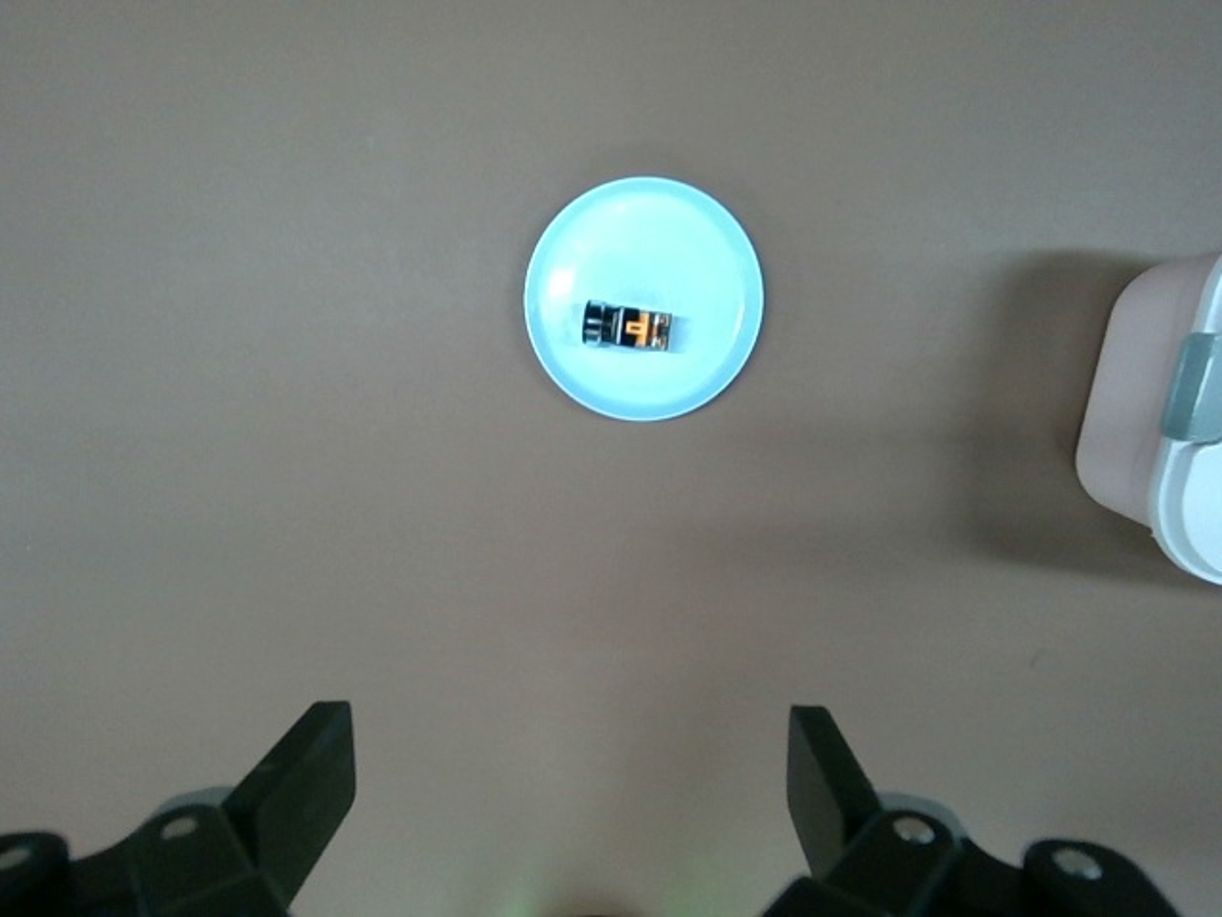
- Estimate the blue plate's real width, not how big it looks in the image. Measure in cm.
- About 18.4 centimeters
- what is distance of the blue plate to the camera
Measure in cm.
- About 57.8 centimeters
